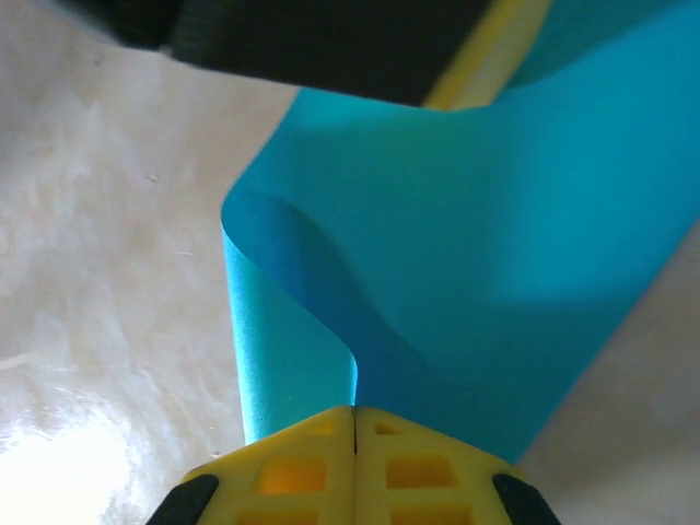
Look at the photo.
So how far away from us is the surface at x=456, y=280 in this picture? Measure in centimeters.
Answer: 9.9 centimeters
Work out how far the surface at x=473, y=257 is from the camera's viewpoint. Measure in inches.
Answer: 3.8 inches
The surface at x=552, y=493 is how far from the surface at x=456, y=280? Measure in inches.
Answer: 1.9 inches
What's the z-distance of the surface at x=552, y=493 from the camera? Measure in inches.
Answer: 3.5 inches
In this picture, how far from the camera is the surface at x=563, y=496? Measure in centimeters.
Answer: 8.9 centimeters
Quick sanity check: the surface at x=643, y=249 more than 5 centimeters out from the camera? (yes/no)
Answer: yes
